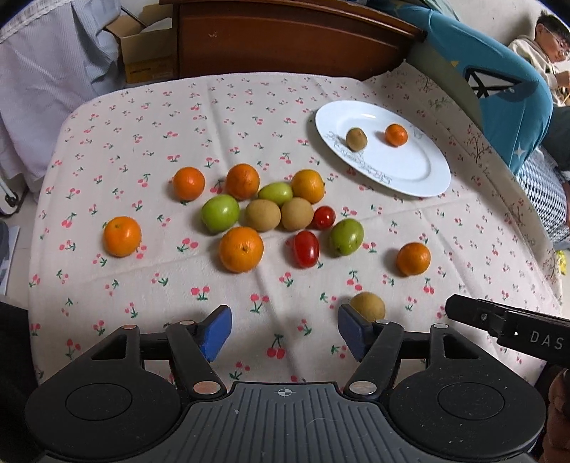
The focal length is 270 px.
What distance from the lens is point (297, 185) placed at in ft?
0.755

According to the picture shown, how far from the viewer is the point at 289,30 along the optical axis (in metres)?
0.353

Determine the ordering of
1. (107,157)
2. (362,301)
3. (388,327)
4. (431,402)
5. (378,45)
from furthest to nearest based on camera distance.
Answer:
(378,45) > (107,157) > (362,301) > (388,327) > (431,402)

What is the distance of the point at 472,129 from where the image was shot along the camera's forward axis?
1.017 ft

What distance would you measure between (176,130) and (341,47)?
0.353m

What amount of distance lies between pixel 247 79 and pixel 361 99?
20.4cm

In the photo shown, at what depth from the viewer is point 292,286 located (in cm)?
20.3

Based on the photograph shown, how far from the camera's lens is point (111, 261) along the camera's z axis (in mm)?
184

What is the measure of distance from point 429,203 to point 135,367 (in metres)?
0.326

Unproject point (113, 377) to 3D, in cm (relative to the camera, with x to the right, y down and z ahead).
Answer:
(-4.8, 3.6, 5.6)

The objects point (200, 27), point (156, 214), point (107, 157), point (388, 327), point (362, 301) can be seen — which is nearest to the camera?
point (388, 327)

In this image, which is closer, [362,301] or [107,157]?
[362,301]

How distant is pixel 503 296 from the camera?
0.763ft

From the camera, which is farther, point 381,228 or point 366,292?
point 381,228

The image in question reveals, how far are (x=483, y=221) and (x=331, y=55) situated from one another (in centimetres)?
39.5

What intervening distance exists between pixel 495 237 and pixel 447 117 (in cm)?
21.3

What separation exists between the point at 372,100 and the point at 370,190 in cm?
26.1

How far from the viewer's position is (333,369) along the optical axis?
0.566ft

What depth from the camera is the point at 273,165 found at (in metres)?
0.272

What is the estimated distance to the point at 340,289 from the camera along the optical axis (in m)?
0.208

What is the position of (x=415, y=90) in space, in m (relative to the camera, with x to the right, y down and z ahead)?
(0.240, -0.288, 0.388)

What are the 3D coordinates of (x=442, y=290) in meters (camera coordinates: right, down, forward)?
(0.152, 0.043, 0.224)
